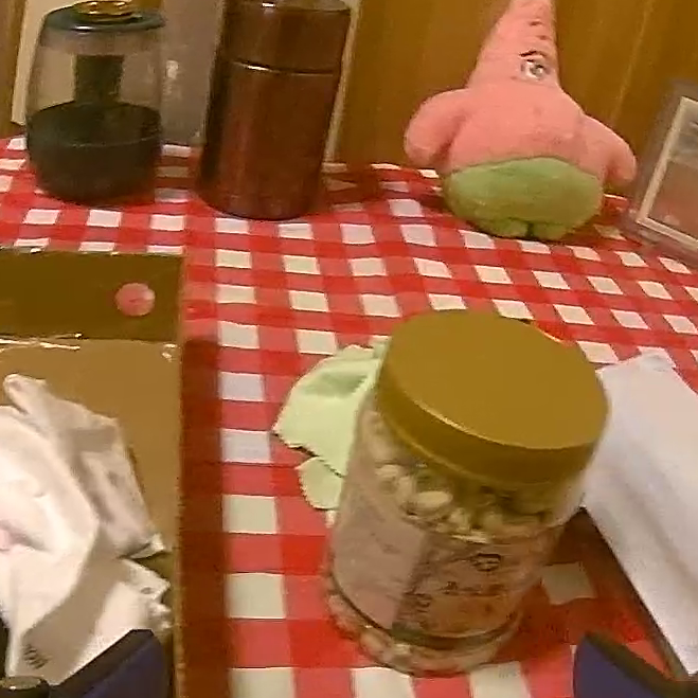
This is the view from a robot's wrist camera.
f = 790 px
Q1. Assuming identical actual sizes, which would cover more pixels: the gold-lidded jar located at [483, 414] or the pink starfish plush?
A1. the gold-lidded jar

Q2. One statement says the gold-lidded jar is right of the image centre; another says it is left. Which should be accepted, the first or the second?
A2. the first

